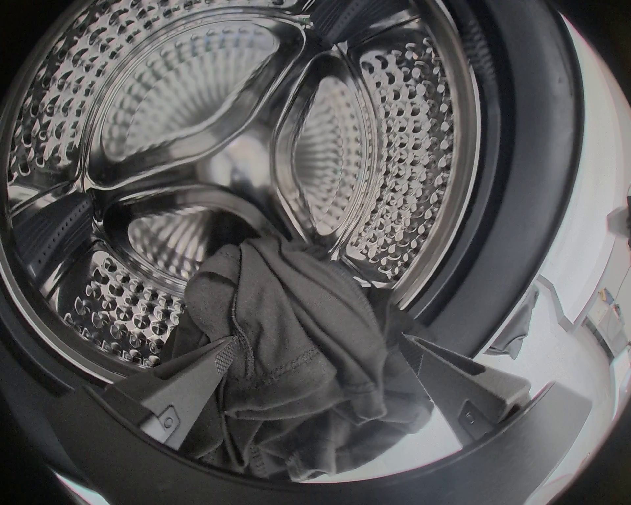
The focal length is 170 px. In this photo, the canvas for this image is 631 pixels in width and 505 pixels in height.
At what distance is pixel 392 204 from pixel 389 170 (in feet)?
0.218

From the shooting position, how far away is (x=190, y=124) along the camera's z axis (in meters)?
0.151

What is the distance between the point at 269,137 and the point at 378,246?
0.841 ft

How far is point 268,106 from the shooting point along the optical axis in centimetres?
17.6

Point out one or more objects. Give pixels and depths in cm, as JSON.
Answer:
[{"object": "perforated drum", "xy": [198, 118], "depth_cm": 15.2}]

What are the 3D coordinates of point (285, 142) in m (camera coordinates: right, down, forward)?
(-0.042, -0.153, 0.212)

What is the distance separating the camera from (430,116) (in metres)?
0.172

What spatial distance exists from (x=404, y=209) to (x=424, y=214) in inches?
1.52

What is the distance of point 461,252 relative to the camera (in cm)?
11.6

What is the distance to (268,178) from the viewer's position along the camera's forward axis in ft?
0.728

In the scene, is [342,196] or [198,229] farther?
[342,196]

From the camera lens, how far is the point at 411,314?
5.48 inches

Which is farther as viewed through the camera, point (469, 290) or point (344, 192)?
point (344, 192)

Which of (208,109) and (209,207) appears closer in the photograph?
(208,109)

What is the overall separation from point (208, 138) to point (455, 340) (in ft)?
1.059

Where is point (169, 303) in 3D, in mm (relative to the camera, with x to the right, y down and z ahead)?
(-247, 87, 229)

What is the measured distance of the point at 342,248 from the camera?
0.377 meters

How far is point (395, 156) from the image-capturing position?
10.51 inches
